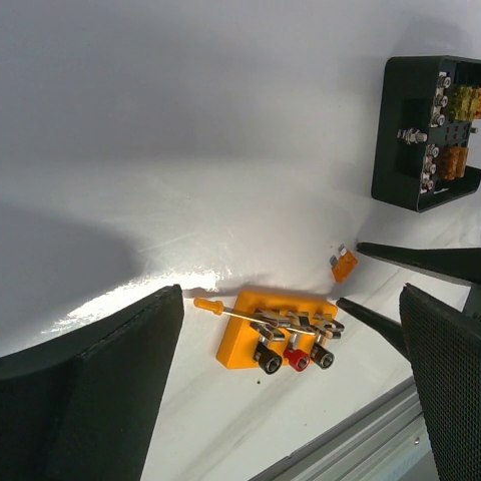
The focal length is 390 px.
Q: Which direction, left or right, aligns the end effector with the small orange fuse located at (343,265)?
(A) left
(B) right
A: B
Q: Which direction, left or right, aligns the end effector with the black fuse box located at (434,95)?
(A) left
(B) right
A: B
Q: Range to the small orange fuse located at (343,265)?
(A) 14.1 cm
(B) 24.9 cm
A: B
Q: Would the black fuse box located at (434,95) remain out ahead of the end effector after it moves 7.8 cm forward?
(A) No
(B) Yes
A: B
